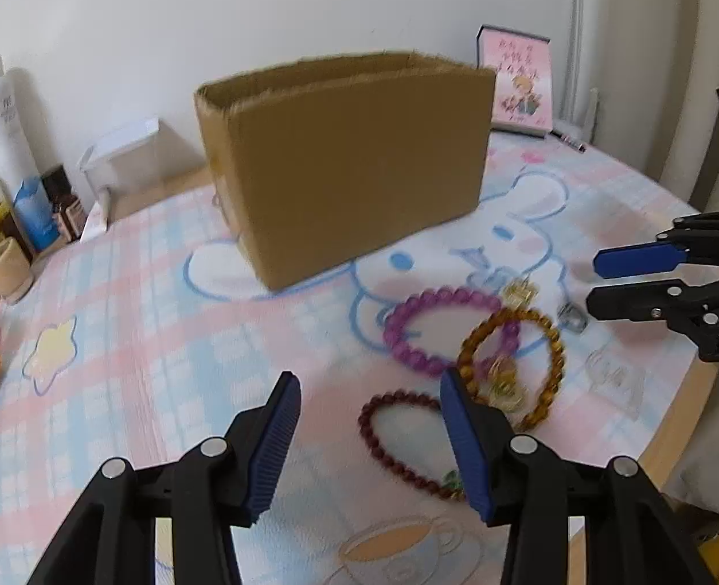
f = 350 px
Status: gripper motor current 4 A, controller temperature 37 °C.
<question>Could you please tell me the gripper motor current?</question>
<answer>It is 4 A.</answer>
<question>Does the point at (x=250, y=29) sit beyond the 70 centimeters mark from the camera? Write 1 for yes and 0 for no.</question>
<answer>0</answer>
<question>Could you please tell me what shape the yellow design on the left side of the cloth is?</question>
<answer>The yellow design is shaped like a star.</answer>
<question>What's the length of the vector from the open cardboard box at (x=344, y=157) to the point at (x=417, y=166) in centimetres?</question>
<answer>5.4 centimeters</answer>
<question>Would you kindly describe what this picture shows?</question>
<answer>Black gripper fingers with blue pads reach over a table with a pastel cartoon cloth, where beaded bracelets lie near an open cardboard box.</answer>
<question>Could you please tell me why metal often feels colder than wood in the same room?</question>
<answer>Metal conducts heat away from your skin faster than wood does.</answer>
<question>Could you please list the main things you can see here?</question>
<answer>I can see a cardboard box, three beaded bracelets, a pink booklet-like item, a pen, some bottles, a patterned tablecloth and black gripper parts.</answer>
